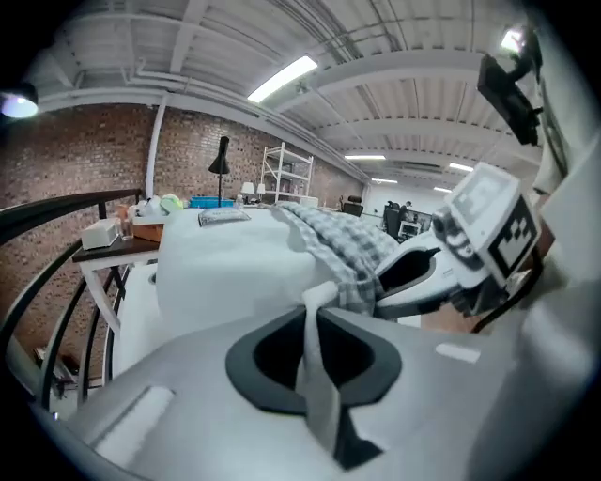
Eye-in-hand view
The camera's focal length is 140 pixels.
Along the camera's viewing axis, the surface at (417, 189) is 4.42 meters out.
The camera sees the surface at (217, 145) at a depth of 2.14 meters.
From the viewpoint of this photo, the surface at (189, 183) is 2.00 meters away.
